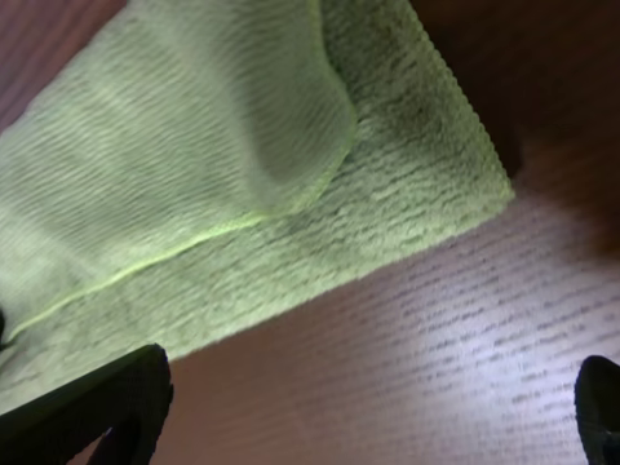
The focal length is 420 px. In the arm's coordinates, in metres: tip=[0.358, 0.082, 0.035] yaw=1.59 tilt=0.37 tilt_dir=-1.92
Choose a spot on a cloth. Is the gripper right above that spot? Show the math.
Cloth: pixel (419, 186)
Where the gripper would land: (421, 296)
Error right in the picture: about -0.001 m
Error up in the picture: about 0.038 m
Picture right, in the arm's axes = (cos(yaw), sin(yaw)) = (cos(1.59), sin(1.59)) = (-0.019, 1.000)
Picture up, in the arm's axes = (-sin(yaw), cos(yaw)) = (-1.000, -0.019)
Move = error right * picture right + error up * picture up = -0.001 * (-0.019, 1.000) + 0.038 * (-1.000, -0.019) = (-0.038, -0.002) m
New position = tip + move = (0.358, 0.082) + (-0.038, -0.002) = (0.320, 0.080) m
Distance to move = sqrt((-0.038)^2 + (-0.002)^2) = 0.038 m
Lined up (within 0.02 m)? 0.038 >= 0.02, so no
